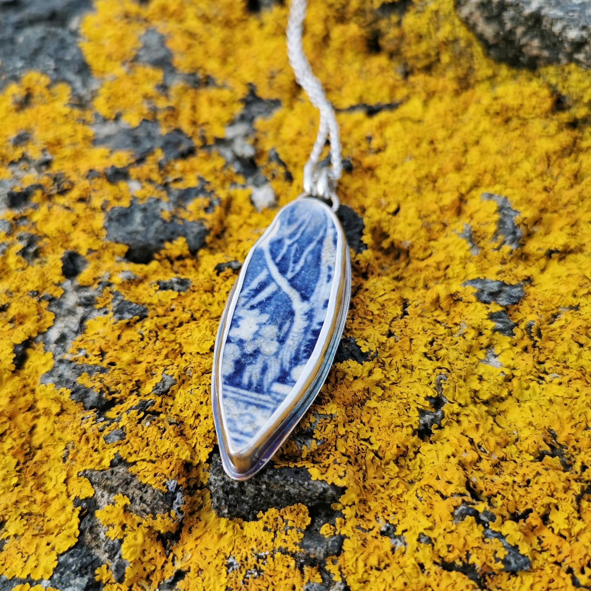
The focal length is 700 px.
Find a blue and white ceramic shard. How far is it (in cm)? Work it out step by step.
Position in the image: (278, 332)
Endpoints: (236, 476), (318, 200)
Size in the image = √((318 − 236)² + (476 − 200)²) = 288 px
True size ≈ 3.7 cm
Distance from the camera = focal length × true size ÷ size in the image = 700 × 3.7 ÷ 288 = 9.0 cm
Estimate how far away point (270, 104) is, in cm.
11.6
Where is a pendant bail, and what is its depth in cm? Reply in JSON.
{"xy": [320, 184], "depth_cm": 10.2}
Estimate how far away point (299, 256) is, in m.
0.096
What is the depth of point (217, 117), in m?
0.114
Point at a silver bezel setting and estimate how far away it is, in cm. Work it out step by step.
Position in the image: (308, 376)
Endpoints: (237, 478), (337, 218)
Size in the image = √((337 − 237)² + (478 − 218)²) = 279 px
True size ≈ 3.4 cm
Distance from the camera = focal length × true size ÷ size in the image = 700 × 3.4 ÷ 279 = 8.5 cm
